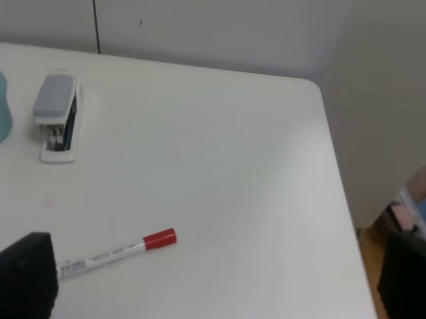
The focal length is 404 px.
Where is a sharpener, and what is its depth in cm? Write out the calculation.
Location: (3, 107)
Edges: (6, 80), (6, 137)
Span in the image = 137 - 80 = 57 px
Physical span ≈ 7.7 cm
Depth = focal length · physical span / span in the image = 404 · 7.7 / 57 = 54.6 cm
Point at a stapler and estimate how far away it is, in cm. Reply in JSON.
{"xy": [58, 116], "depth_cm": 51.0}
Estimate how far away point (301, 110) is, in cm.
68.0
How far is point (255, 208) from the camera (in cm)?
52.5
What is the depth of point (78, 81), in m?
0.580
